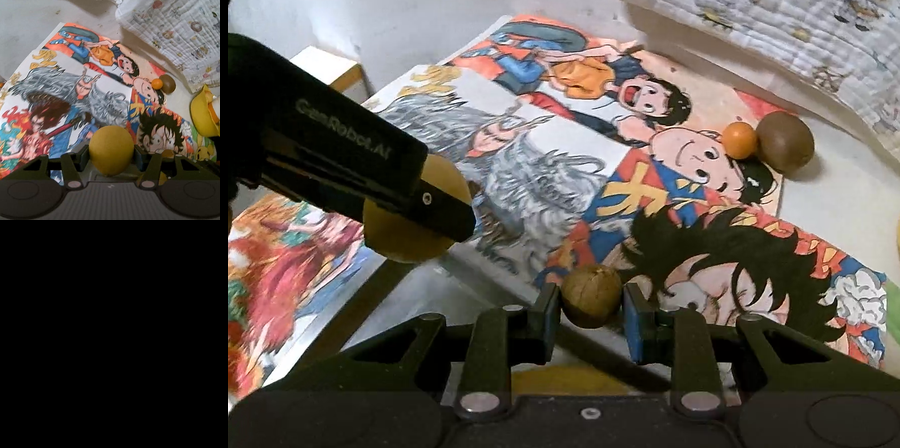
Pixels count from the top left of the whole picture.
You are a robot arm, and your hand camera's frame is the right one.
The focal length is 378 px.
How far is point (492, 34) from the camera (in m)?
0.436
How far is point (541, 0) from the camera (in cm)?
44.8
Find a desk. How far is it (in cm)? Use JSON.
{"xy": [839, 183], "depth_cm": 33.2}
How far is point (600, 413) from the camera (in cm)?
5.3
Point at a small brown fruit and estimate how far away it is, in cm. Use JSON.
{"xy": [592, 295], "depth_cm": 12.7}
